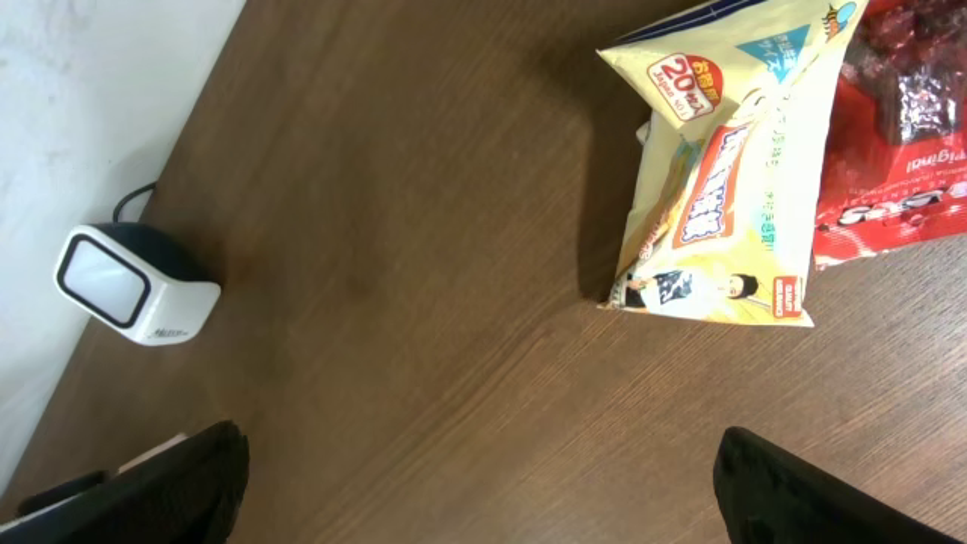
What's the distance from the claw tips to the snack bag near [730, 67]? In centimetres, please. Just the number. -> 23.5
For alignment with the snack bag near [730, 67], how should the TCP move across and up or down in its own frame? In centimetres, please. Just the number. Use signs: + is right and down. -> (12.3, -6.3)
